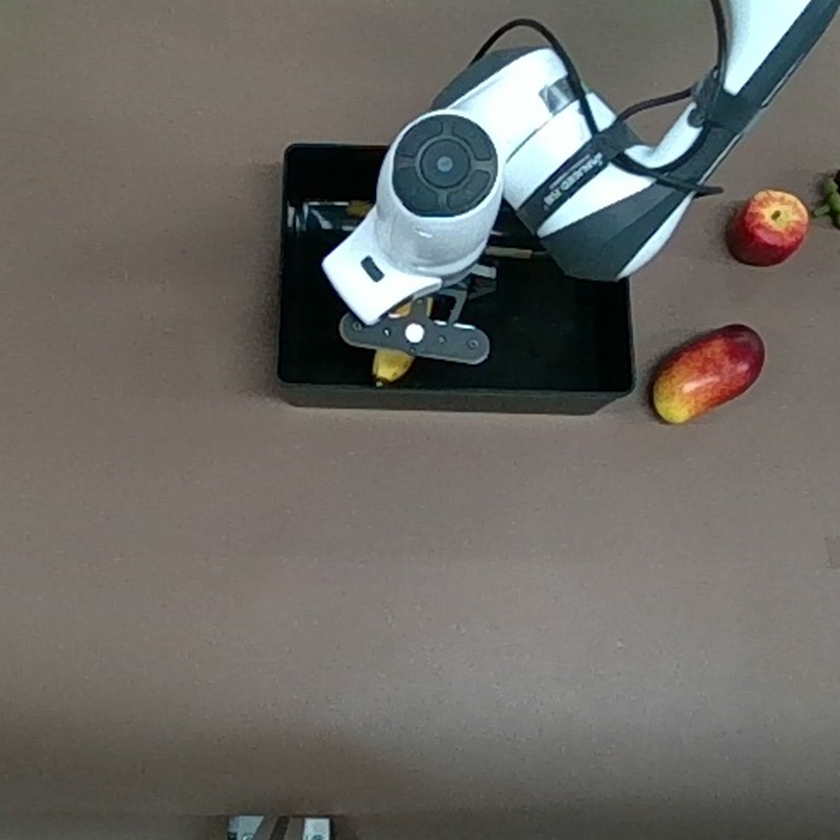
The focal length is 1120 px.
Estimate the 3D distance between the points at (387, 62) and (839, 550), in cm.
66.8
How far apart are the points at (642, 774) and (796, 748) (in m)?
0.139
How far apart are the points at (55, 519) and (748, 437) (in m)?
0.671
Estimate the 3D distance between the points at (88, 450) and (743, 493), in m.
0.629
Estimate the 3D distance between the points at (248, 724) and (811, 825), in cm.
49.8
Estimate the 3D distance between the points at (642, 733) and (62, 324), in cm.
66.5
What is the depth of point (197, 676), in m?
1.009
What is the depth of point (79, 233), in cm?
115.1
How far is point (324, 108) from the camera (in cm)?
119.9
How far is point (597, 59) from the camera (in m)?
1.219
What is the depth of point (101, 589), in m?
1.035
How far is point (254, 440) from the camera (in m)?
1.083
